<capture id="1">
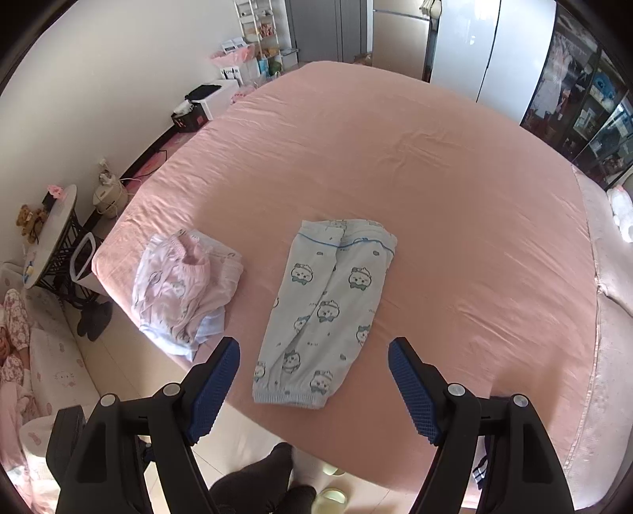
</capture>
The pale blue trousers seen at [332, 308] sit 16 inches from the camera.
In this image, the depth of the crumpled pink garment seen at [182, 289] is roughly 15 inches.
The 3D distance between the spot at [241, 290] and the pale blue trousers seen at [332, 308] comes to 8 inches.
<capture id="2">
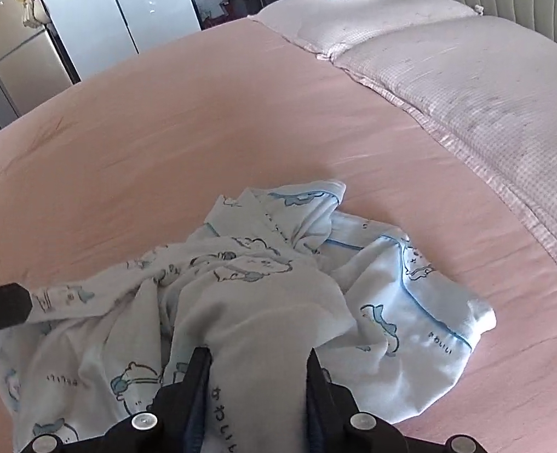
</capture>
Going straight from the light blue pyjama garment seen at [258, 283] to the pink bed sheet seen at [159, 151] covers 15 inches.
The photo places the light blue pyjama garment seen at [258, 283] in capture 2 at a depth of 5 inches.
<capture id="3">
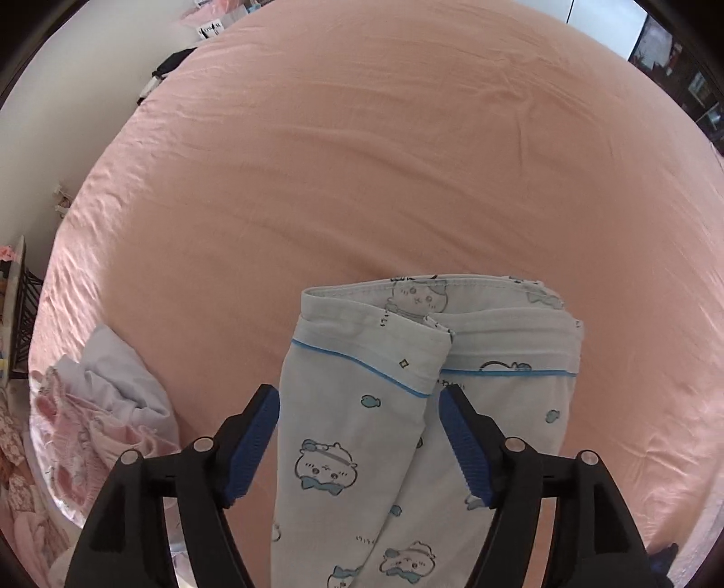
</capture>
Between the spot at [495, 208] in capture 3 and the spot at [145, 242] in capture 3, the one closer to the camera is the spot at [495, 208] in capture 3.
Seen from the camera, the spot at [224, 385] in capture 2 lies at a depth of 4 inches.
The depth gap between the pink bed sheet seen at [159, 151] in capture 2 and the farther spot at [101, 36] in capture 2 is 41 inches.
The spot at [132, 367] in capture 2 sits 5 inches from the camera.
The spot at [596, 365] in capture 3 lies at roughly 8 inches from the camera.
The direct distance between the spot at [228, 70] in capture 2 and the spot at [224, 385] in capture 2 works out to 27 inches.
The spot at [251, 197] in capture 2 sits 12 inches from the camera.
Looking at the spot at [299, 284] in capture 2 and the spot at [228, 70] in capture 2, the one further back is the spot at [228, 70] in capture 2.
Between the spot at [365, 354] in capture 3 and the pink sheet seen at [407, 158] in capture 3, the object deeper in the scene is the pink sheet seen at [407, 158] in capture 3.
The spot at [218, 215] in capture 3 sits 10 inches from the camera.
